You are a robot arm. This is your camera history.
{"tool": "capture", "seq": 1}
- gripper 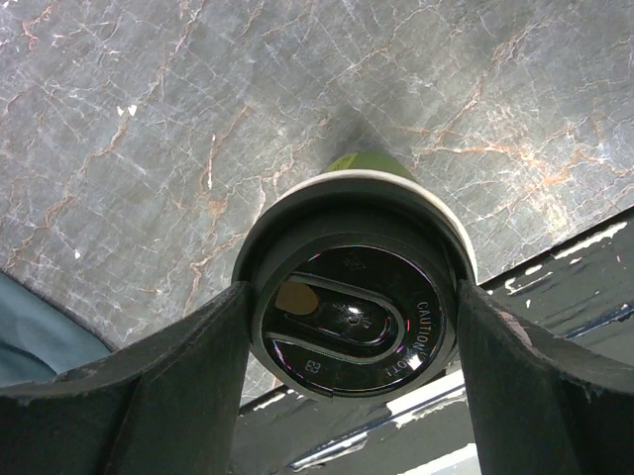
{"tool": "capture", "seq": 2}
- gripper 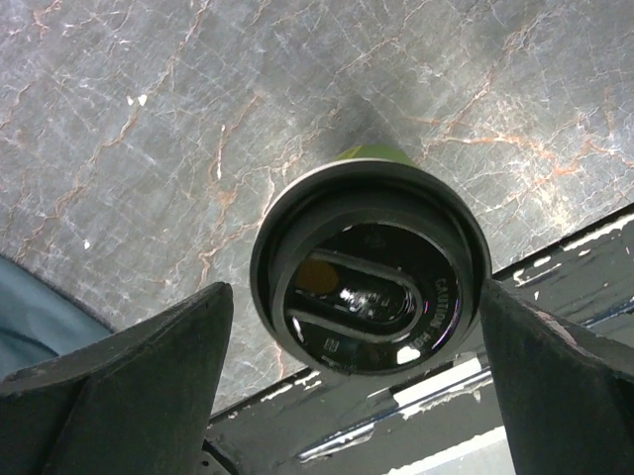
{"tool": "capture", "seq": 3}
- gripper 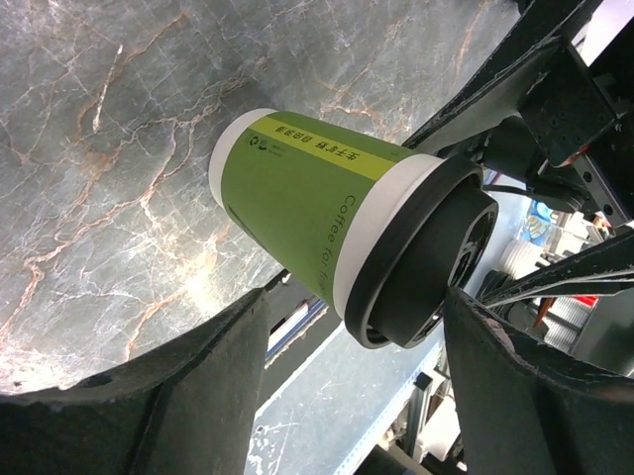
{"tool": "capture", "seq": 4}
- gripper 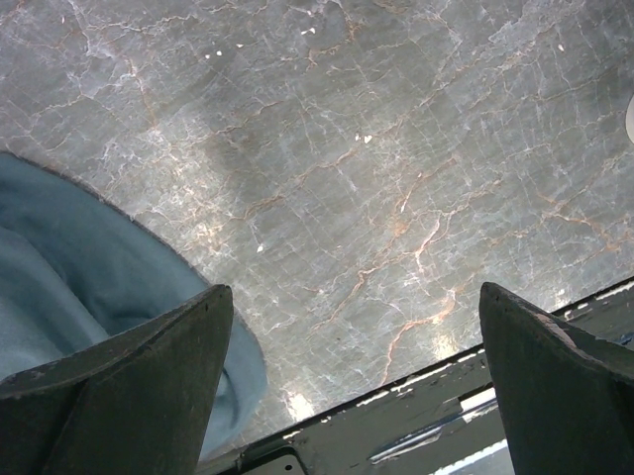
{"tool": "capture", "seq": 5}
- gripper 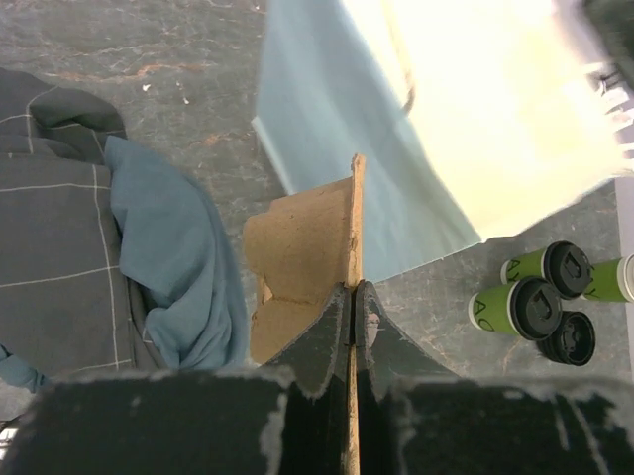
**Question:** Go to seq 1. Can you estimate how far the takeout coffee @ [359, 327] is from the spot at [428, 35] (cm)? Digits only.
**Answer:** 16.6

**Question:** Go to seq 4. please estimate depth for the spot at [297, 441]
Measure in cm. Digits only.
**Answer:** 37.7

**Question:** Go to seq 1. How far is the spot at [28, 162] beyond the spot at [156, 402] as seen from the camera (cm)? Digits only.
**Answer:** 20.4

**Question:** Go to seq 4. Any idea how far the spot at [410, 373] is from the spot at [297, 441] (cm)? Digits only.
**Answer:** 11.6

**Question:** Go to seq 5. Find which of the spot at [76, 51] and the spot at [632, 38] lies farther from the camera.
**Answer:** spot at [76, 51]

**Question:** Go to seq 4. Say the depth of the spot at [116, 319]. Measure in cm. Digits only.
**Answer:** 28.1

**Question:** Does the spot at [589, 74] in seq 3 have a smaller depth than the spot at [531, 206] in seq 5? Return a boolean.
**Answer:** True

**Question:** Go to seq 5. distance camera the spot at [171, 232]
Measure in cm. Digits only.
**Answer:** 42.4

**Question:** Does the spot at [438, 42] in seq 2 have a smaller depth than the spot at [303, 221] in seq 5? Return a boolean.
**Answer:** False

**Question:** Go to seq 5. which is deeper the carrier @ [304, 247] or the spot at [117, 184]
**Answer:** spot at [117, 184]

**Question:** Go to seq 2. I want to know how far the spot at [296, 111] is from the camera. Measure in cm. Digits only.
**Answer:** 25.2

